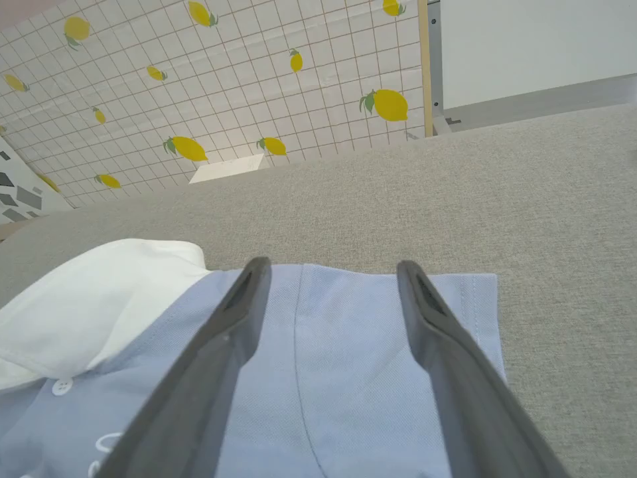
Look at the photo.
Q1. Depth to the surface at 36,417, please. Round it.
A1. 7 inches.

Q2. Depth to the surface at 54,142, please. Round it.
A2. 39 inches.

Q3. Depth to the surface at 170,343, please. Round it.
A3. 8 inches.

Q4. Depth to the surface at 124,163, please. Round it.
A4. 41 inches.

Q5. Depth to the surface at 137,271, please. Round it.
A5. 9 inches.

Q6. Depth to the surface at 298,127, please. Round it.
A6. 35 inches.

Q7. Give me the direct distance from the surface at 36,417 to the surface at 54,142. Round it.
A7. 44 inches.

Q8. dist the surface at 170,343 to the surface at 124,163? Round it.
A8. 41 inches.

